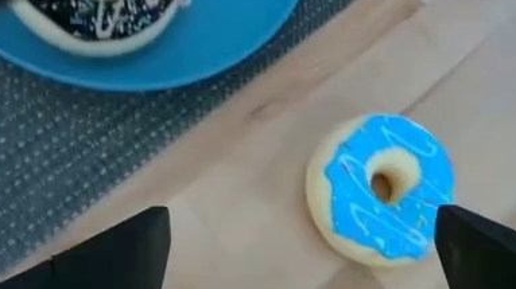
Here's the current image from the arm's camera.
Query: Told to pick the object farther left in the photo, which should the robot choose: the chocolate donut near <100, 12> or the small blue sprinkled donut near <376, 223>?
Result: the chocolate donut
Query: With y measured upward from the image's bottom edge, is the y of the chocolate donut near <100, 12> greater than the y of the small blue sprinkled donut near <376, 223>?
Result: yes
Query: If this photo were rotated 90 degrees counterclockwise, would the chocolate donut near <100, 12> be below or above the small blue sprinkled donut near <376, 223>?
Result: below
